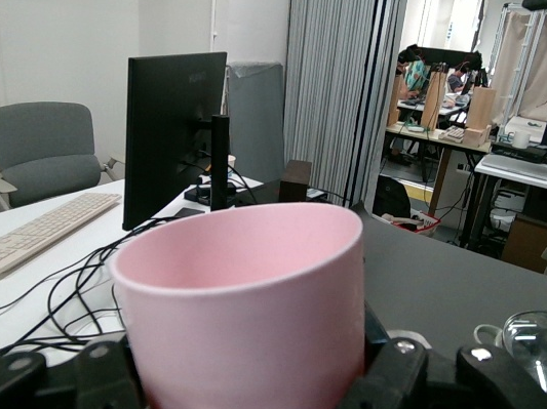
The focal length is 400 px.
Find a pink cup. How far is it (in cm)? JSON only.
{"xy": [241, 300], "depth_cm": 8.3}
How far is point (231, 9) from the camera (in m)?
2.11
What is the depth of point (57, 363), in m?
0.62
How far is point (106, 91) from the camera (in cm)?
242.4
